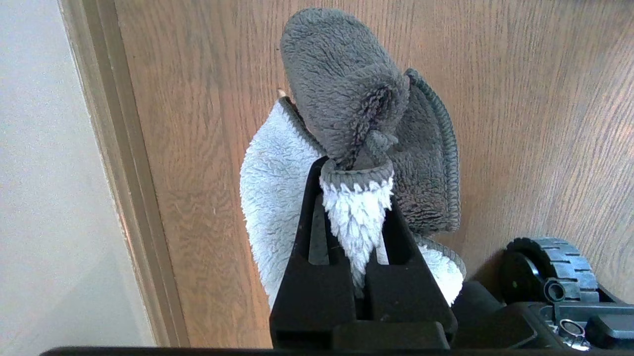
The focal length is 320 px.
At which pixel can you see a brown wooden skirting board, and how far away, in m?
[124,172], 0.420 m

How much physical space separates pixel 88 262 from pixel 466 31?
549 mm

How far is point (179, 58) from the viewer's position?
419 mm

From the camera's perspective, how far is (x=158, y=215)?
50.9cm

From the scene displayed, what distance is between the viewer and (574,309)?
1.187 feet

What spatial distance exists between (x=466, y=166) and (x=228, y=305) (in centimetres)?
48.1

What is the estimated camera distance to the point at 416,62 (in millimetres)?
425

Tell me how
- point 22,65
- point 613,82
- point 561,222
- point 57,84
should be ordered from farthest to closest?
point 561,222, point 613,82, point 57,84, point 22,65

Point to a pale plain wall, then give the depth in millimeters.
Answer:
[45,172], 322 millimeters

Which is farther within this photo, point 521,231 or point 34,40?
point 521,231

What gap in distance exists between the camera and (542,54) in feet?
1.373

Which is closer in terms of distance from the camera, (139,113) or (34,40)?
(34,40)

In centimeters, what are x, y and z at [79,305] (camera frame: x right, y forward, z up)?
(-27.7, 37.8, -14.3)

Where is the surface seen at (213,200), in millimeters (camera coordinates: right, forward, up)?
(-161, 508, -25)

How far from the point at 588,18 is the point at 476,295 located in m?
0.395

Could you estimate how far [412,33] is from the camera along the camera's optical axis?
1.349 ft

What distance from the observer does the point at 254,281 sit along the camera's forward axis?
0.579 meters

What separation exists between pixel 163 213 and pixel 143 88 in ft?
0.639

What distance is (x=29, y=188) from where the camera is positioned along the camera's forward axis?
306 mm
